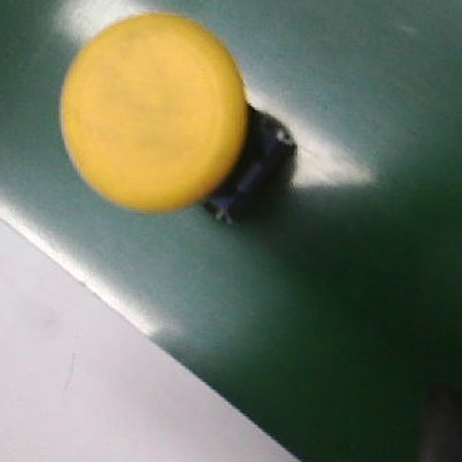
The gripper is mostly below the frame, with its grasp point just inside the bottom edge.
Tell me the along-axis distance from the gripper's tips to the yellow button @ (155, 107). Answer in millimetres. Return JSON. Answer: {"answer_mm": 34}
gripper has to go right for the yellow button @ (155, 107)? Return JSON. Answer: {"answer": false}
